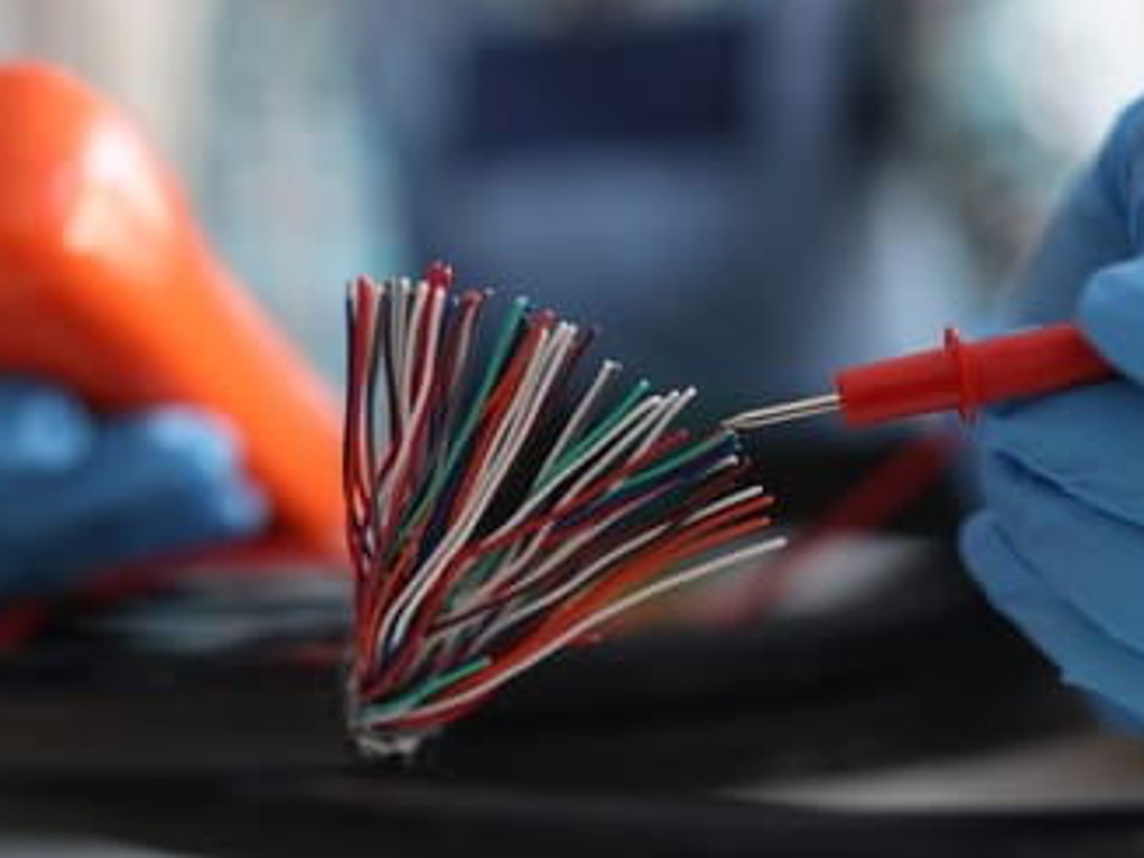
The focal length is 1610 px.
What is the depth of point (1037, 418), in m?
0.23
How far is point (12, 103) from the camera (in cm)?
30.2
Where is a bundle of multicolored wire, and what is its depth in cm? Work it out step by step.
Position in the image: (509, 499)
Edge pixels: (365, 747), (592, 334)
Apparent size = √((592 - 365)² + (747 - 334)²) = 471 px
Actual size ≈ 7.0 cm
Distance from the camera = focal length × actual size / apparent size = 1610 × 7.0 / 471 = 23.9 cm
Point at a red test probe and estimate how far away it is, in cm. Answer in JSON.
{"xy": [1075, 362], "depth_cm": 22.0}
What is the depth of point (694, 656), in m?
0.32
